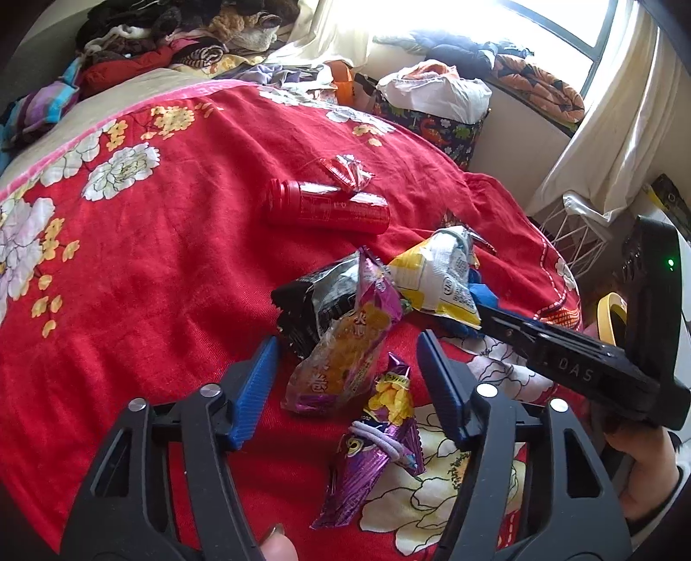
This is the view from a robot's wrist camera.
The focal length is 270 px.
Query: So how far is the dinosaur-print basket @ (457,139) from the purple foil wrapper @ (358,464) in centimeters? Answer in a sentence.
Result: The direct distance between the dinosaur-print basket @ (457,139) and the purple foil wrapper @ (358,464) works out to 117.9 cm.
Query: narrower than 7 cm, the red bottle? Answer yes or no.
Result: yes
Query: Which is closest to the camera between the dinosaur-print basket and the red blanket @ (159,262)? Answer in a sentence.
Result: Of the red blanket and the dinosaur-print basket, the one nearer the lens is the red blanket.
Query: How far does the red bottle @ (301,203) sit from the red blanket @ (159,262) in centimeters? Answer in a sentence.
Result: distance from the red blanket @ (159,262) to the red bottle @ (301,203) is roughly 10.4 cm
